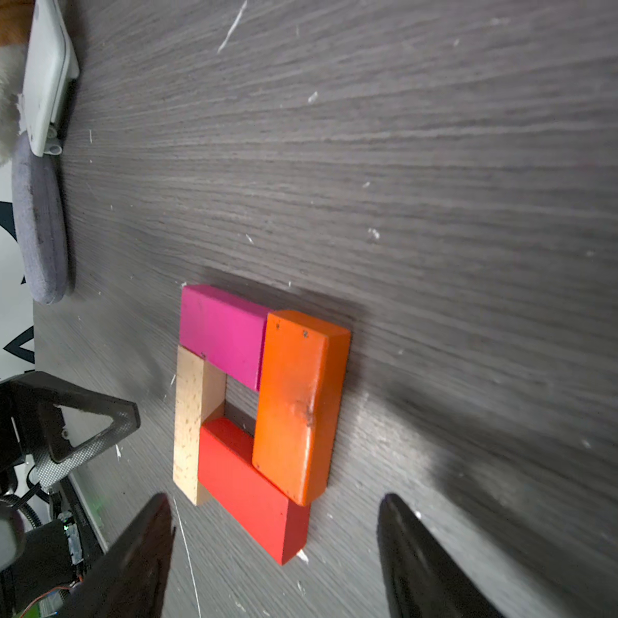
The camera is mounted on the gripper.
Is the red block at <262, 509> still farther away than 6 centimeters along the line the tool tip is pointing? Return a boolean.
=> False
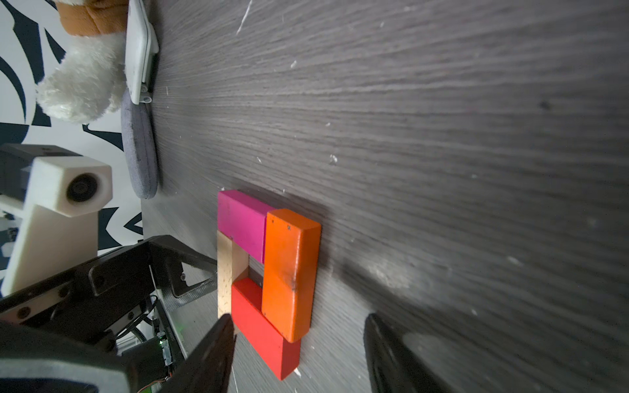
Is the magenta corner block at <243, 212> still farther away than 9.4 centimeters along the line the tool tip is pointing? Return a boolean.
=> False
